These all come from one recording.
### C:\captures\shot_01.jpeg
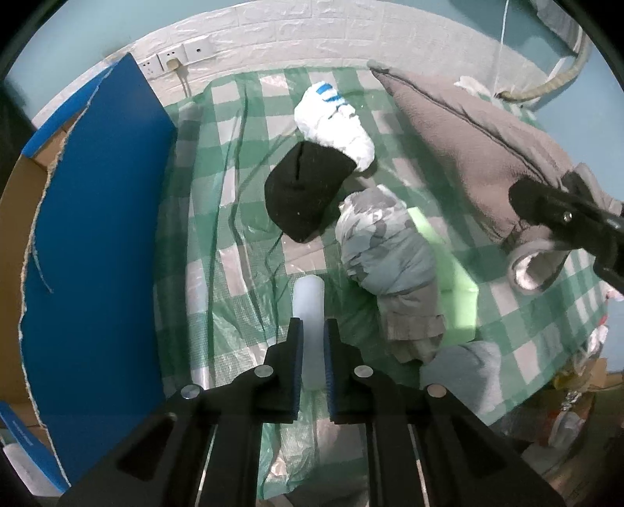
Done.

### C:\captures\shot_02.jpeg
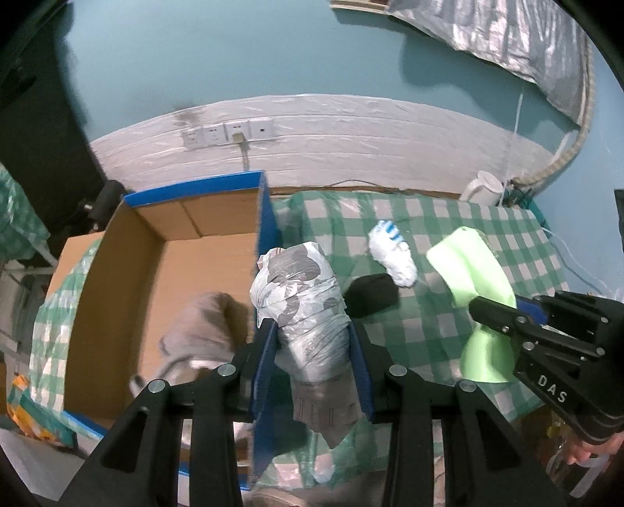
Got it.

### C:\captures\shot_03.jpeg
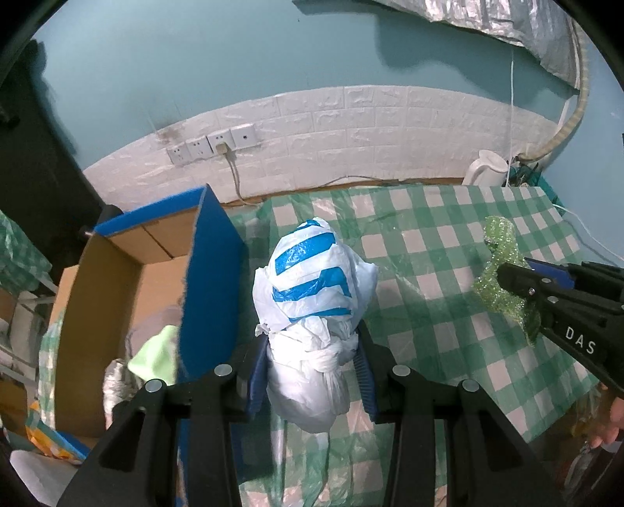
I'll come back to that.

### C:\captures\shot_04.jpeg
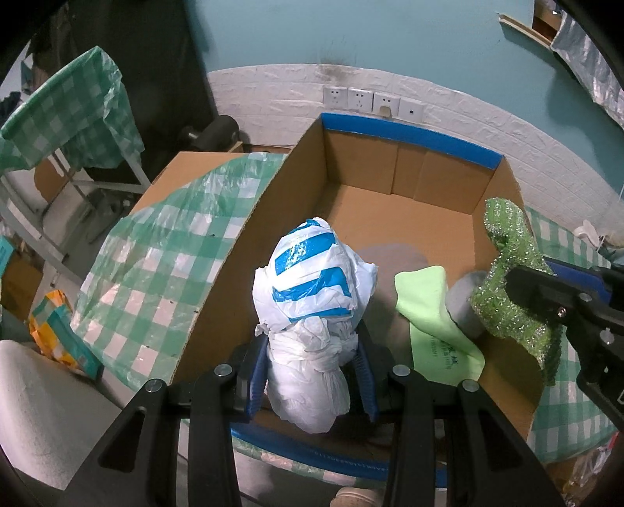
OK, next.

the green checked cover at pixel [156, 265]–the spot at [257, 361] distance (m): 0.29
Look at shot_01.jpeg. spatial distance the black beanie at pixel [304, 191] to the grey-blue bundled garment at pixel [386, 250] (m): 0.06
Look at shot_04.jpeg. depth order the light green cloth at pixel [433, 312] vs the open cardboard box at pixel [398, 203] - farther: open cardboard box
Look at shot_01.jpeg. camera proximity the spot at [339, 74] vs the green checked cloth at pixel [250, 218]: green checked cloth at pixel [250, 218]
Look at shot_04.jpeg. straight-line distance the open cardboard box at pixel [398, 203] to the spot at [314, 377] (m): 0.28
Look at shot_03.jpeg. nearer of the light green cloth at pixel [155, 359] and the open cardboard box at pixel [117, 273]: light green cloth
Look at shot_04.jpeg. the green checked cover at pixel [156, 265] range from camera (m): 0.29
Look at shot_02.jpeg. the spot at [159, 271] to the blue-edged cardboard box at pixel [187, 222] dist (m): 0.09
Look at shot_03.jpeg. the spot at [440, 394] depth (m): 0.07
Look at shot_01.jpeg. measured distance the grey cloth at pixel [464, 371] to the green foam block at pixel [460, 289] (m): 0.09
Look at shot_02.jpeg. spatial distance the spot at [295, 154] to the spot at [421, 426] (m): 0.86
